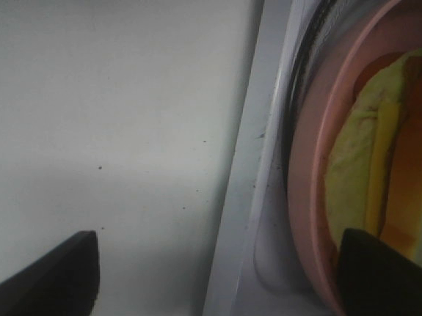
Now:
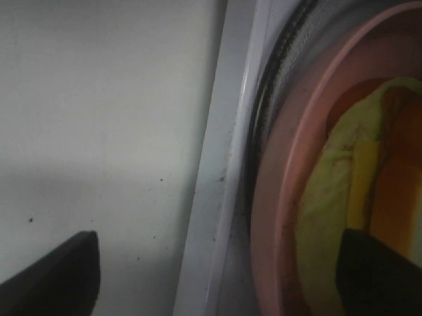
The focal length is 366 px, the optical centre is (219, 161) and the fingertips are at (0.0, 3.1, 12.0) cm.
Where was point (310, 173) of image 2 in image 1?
[339, 131]
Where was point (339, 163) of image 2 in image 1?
[365, 122]
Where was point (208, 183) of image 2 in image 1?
[248, 142]
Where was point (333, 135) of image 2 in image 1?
[360, 97]
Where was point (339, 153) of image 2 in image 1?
[365, 113]
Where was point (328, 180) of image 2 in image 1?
[355, 136]
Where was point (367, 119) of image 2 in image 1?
[390, 85]
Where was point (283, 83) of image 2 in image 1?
[317, 53]
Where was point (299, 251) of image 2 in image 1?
[328, 196]
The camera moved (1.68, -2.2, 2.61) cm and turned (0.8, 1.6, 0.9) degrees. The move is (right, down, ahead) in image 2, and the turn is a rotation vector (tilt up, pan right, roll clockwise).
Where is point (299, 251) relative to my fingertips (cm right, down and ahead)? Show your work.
In image 1: (328, 196)
Lens distortion: small
Corrected for the turn = (328, 196) rotated by (-0.8, -1.6, -0.9) degrees = (318, 199)
Disparity in y = 199 - 251 = -52 px
Pixels from centre = 199 - 161 = 38 px
Depth = (focal length × move down - pixels from centre × move ahead) / disparity = (366 × (-2.2) - 38 × 2.61) / (-52) = (-805.2 - 99.18) / (-52) = -904.38 / (-52) = 17.4 cm
Right of the camera = (x - centre x) × depth / focal length = (299 - 219) × 17.4 / 366 = 3.8 cm
Down from the camera = (y - centre y) × depth / focal length = (251 - 161) × 17.4 / 366 = 4.3 cm
From the fingertips = (right, down, depth) - fingertips = (3.8, 4.3, 17.4) - (0.0, 3.1, 12.0) = (3.8, 1.2, 5.4) cm
Between the fingers? no
